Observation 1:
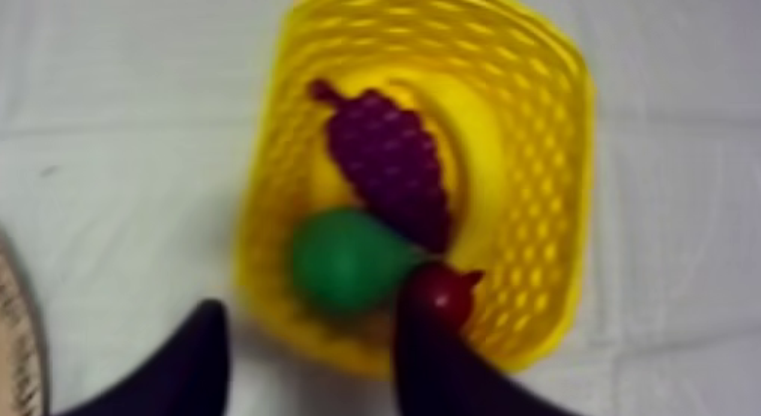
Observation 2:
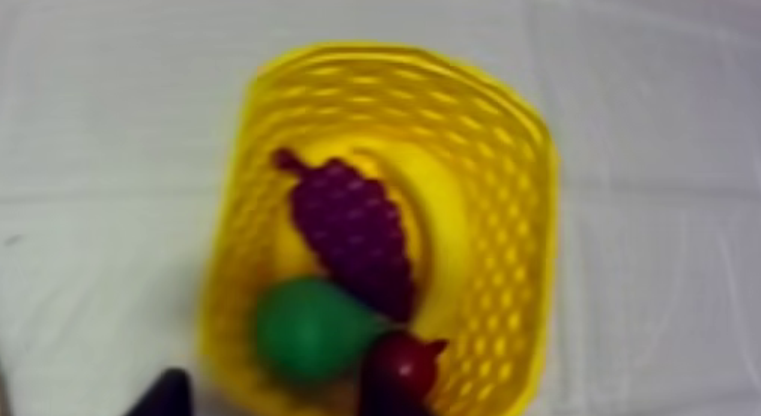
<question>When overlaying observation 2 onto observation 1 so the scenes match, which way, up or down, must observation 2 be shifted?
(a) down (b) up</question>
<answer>(b)</answer>
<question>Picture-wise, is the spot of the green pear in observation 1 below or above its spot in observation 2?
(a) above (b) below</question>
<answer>(a)</answer>
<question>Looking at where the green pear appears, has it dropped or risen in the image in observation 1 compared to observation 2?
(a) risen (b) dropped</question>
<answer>(a)</answer>
